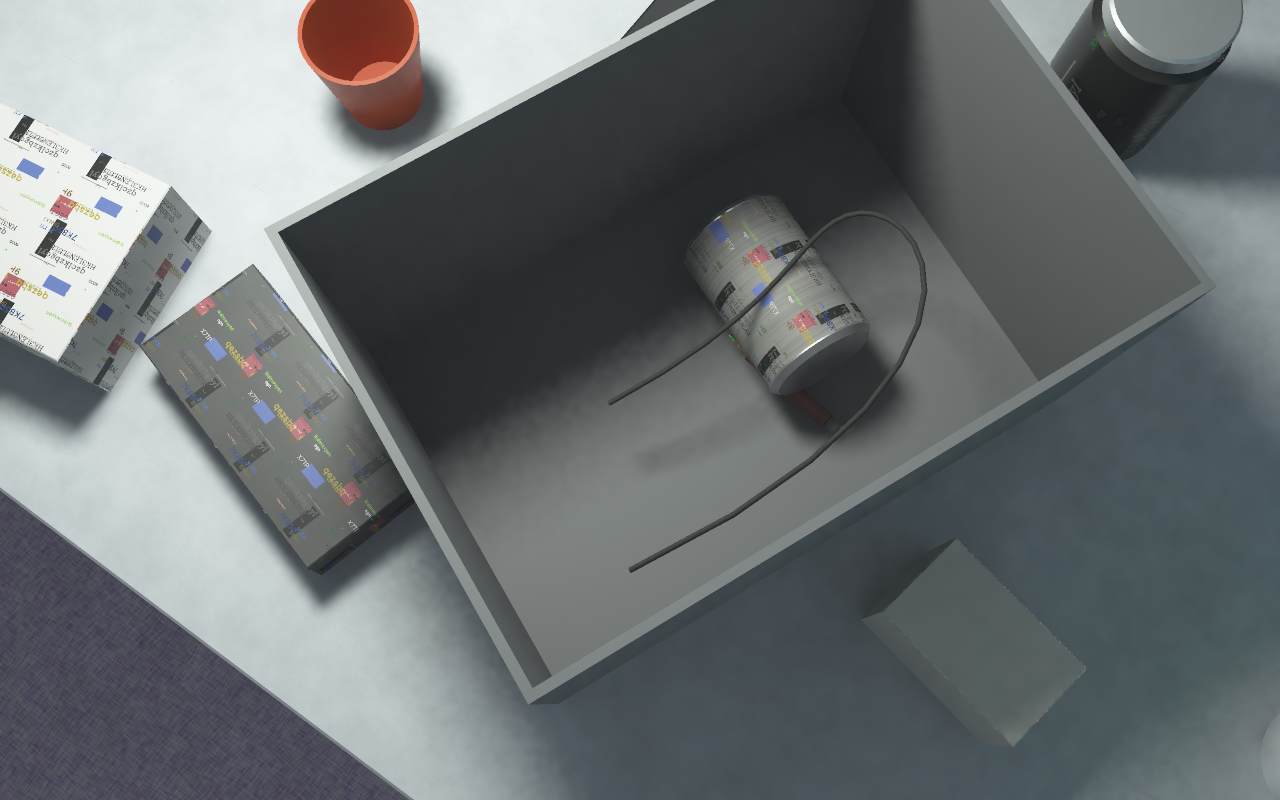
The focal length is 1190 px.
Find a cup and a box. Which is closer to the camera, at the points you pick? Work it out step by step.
Cup: pixel (366, 54), depth ≈ 82.7 cm
Box: pixel (281, 419), depth ≈ 74.0 cm
Compare the depths: 74.0 < 82.7
Closer to the camera: box
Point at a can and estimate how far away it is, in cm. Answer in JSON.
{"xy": [793, 311], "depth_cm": 71.2}
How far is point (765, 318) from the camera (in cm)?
71.8
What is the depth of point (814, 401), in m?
0.770
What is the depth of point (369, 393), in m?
0.566
